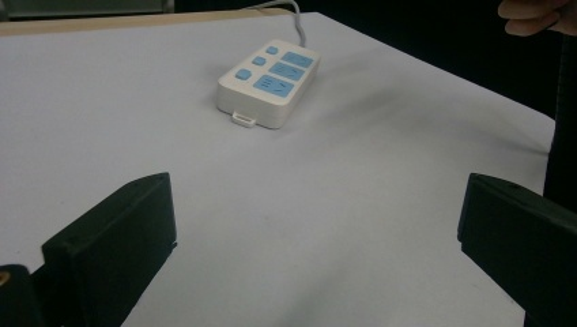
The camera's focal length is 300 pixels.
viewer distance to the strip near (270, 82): 12in.
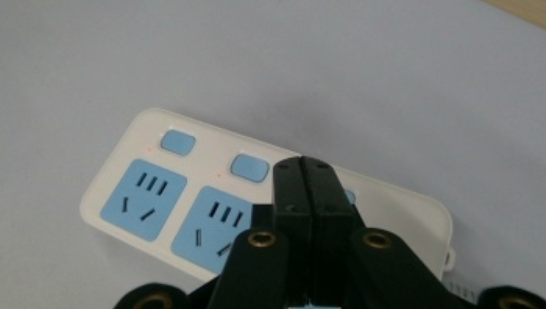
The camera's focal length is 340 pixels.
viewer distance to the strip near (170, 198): 6in.
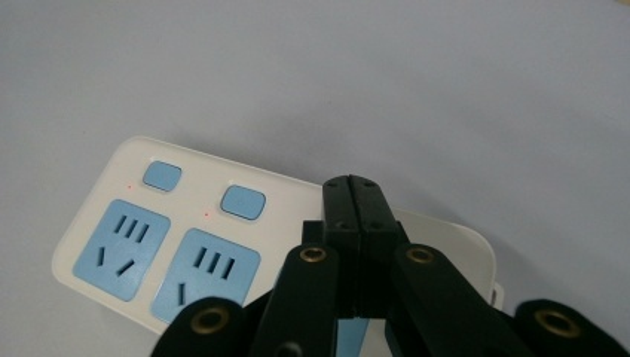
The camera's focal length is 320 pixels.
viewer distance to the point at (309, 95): 7in.
